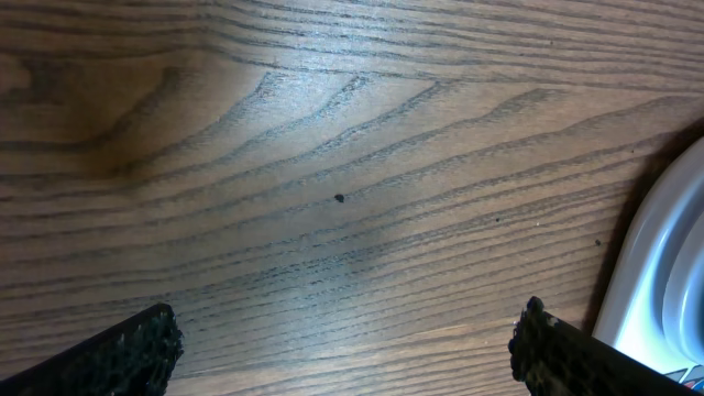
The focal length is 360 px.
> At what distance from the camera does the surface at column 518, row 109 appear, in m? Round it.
0.15 m
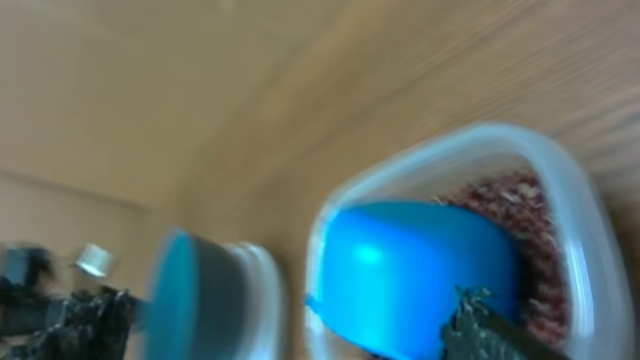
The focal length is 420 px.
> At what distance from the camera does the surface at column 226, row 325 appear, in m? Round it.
0.38 m
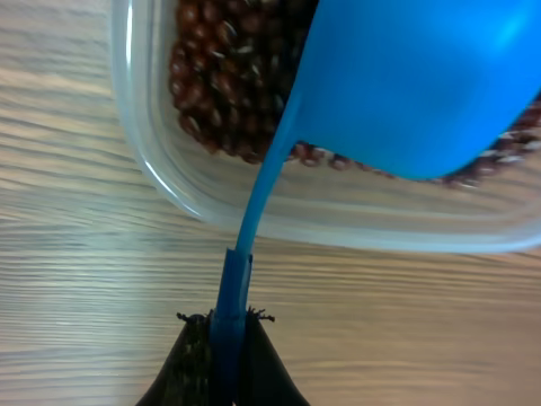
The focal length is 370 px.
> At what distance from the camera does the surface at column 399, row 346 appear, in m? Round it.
0.27 m
